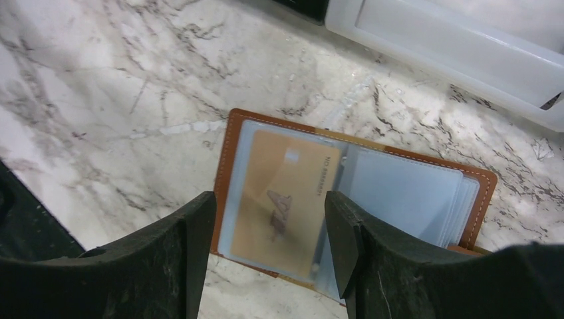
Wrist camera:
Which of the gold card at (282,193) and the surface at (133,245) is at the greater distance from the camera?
gold card at (282,193)
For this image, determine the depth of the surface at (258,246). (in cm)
18.8
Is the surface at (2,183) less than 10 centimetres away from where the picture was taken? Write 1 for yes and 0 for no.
0
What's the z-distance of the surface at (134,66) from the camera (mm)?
210
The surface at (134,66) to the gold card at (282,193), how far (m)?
0.145
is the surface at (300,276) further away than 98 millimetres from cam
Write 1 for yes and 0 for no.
1
